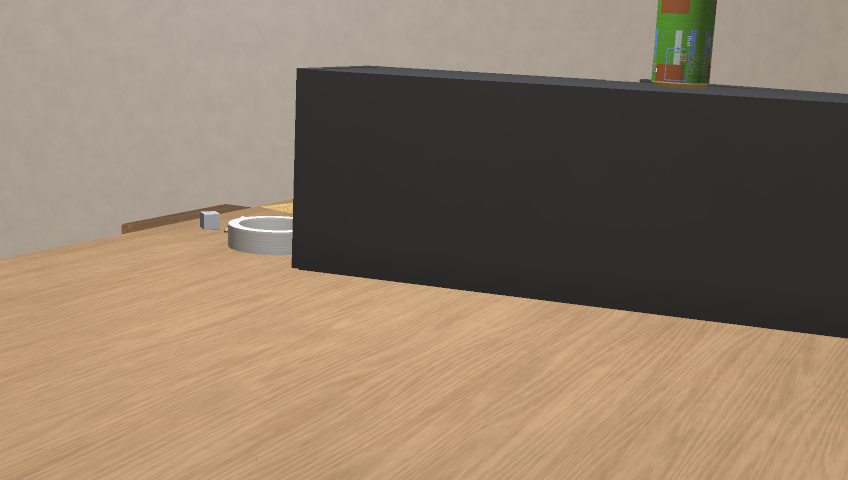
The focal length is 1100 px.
1. For this image, determine the depth of the block @ (209, 220). I need it in inches. Format: JSON
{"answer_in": 49.2}
2. Hey, which is nearer the camera, point (384, 98) or point (387, 61)? Format: JSON
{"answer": "point (384, 98)"}
3. Is point (406, 403) farther from the camera than point (71, 32)? Format: JSON
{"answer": false}
